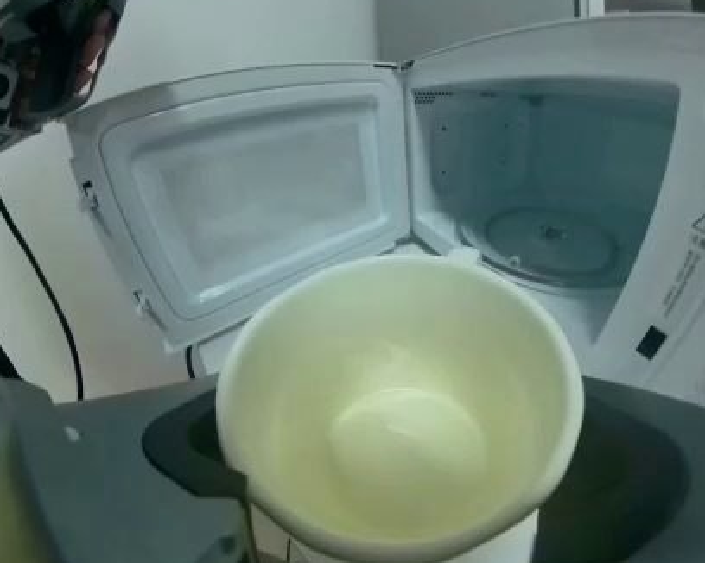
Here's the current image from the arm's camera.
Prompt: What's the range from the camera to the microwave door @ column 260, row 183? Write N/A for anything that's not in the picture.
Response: 263 mm

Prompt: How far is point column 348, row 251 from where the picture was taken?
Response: 343 mm

